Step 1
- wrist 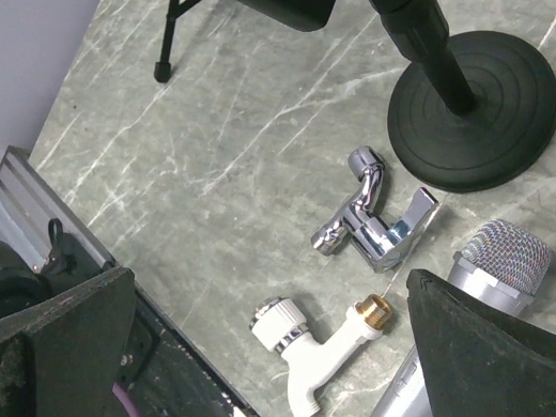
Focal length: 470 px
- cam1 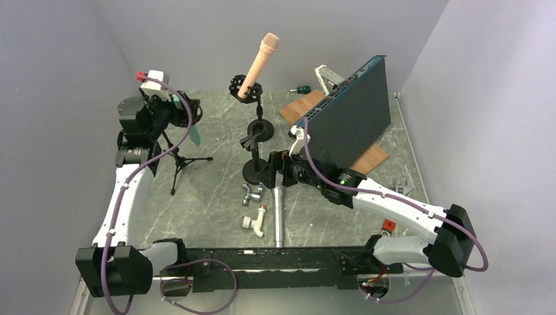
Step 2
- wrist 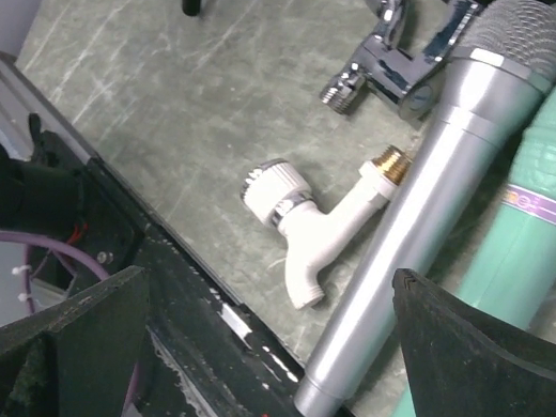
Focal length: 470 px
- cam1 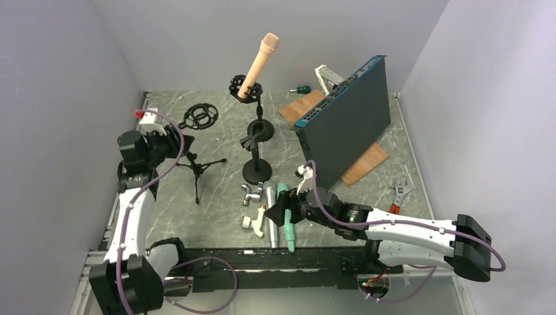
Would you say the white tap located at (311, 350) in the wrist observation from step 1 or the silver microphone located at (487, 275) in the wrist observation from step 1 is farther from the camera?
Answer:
The white tap
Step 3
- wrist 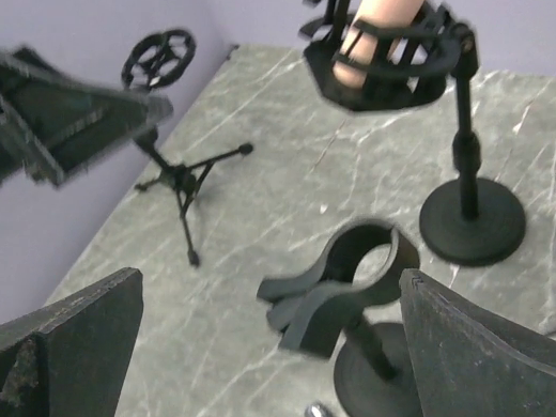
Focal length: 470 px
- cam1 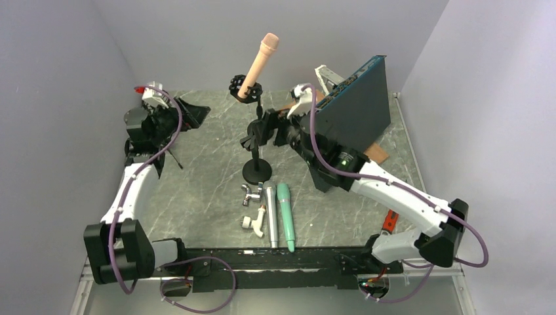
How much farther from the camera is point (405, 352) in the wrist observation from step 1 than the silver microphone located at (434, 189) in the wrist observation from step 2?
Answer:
94 millimeters
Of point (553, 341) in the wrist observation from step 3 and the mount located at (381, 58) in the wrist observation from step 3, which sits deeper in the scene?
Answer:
The mount located at (381, 58) in the wrist observation from step 3
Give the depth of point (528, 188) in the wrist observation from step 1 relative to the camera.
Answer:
290 millimeters
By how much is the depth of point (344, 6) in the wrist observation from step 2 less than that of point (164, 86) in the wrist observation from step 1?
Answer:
189 millimeters
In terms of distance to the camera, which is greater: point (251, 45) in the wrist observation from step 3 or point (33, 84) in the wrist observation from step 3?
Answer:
Point (251, 45) in the wrist observation from step 3
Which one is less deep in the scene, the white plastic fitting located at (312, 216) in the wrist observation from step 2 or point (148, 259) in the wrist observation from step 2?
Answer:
The white plastic fitting located at (312, 216) in the wrist observation from step 2
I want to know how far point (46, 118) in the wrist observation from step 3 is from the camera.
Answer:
280 millimeters
